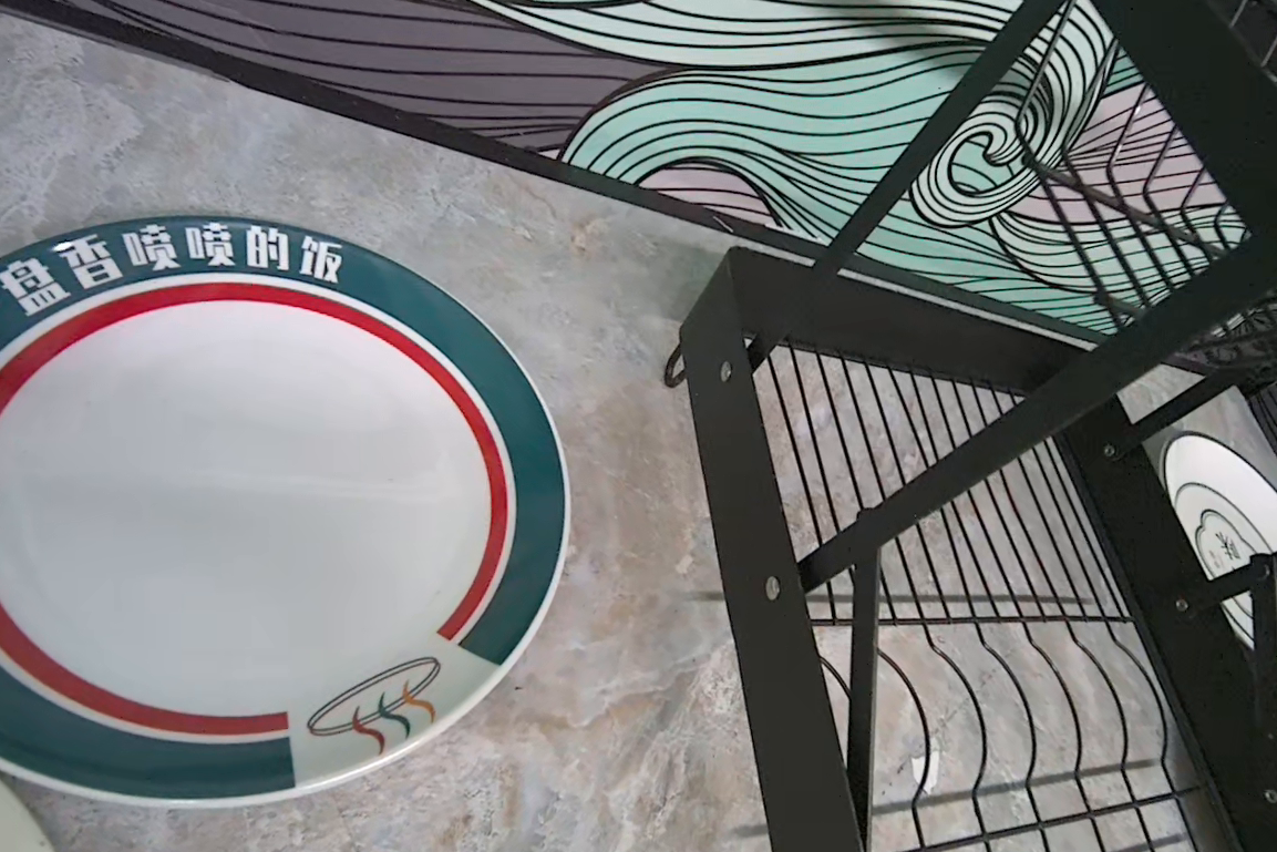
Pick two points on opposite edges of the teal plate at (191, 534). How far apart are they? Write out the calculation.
True size ≈ 18.9 cm
Opposite edges: (189, 216), (189, 806)
Size in the image = 806 − 216 = 590 px
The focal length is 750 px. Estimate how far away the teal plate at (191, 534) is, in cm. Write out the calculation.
Depth = focal length × true size ÷ size in the image = 750 × 18.9 ÷ 590 = 24.0 cm
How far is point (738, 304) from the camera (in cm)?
34.2
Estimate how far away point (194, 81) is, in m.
0.322
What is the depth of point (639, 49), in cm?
40.0
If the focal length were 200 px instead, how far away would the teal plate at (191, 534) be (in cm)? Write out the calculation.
Depth = focal length × true size ÷ size in the image = 200 × 18.9 ÷ 590 = 6.4 cm
